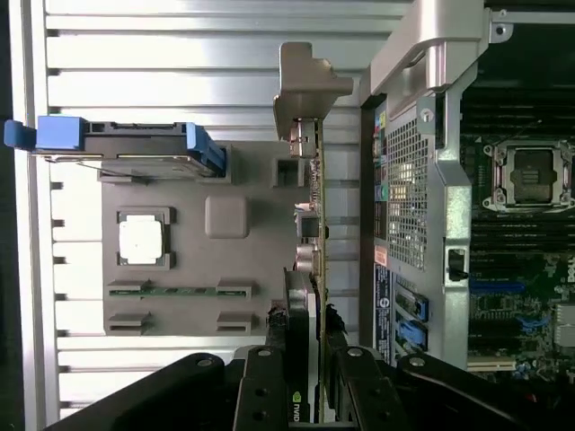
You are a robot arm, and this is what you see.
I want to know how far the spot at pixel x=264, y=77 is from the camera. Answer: 14.8 inches
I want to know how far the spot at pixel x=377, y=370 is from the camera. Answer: 3.9 inches
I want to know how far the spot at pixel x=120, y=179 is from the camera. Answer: 13.0 inches
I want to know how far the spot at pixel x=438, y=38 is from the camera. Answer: 8.4 inches
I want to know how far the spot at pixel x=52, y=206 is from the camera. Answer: 14.7 inches
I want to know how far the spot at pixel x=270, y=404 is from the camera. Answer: 3.2 inches
